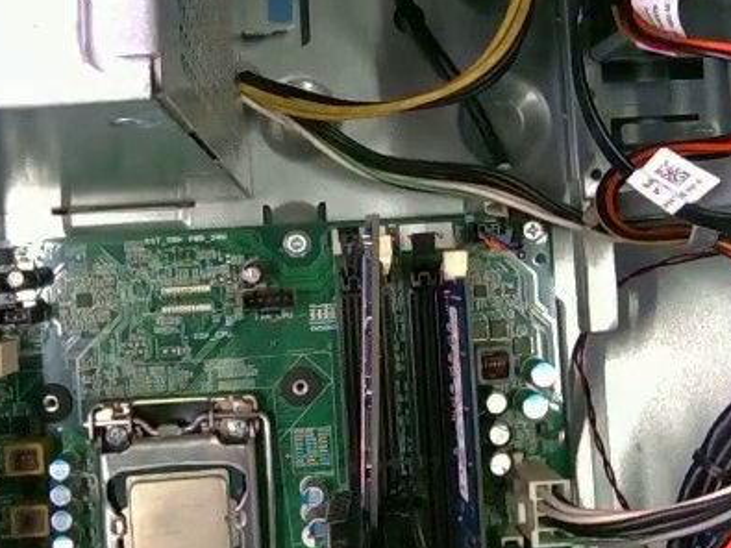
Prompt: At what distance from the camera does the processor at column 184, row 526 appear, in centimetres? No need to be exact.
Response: about 22 cm

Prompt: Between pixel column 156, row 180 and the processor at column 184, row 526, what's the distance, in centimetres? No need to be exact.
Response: about 11 cm

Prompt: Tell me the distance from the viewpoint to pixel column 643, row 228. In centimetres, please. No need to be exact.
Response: about 21 cm

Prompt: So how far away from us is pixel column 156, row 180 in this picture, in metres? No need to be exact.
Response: about 0.17 m

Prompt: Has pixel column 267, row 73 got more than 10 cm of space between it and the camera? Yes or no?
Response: yes

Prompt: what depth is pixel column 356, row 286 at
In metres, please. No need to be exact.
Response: about 0.21 m

